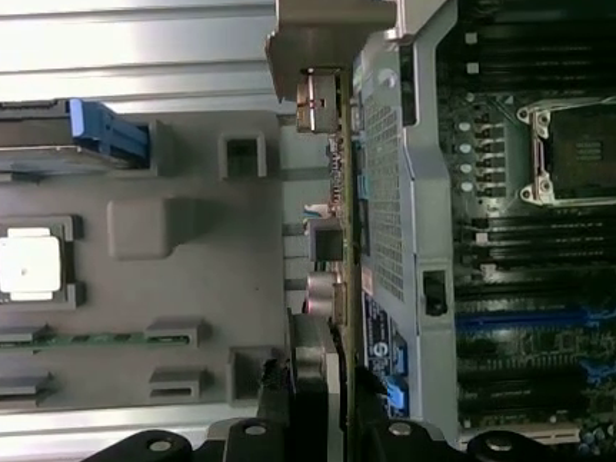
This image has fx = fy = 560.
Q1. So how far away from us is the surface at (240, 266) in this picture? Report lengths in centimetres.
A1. Depth: 41cm.

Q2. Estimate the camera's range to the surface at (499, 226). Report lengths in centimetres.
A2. The surface at (499, 226) sits about 40cm away.

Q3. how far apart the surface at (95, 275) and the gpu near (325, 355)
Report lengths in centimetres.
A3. The distance is about 31cm.

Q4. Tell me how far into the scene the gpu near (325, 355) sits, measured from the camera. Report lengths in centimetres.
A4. About 14cm from the camera.

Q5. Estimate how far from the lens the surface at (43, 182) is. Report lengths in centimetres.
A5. 39cm or so.

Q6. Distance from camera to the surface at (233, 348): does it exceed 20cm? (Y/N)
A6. Y

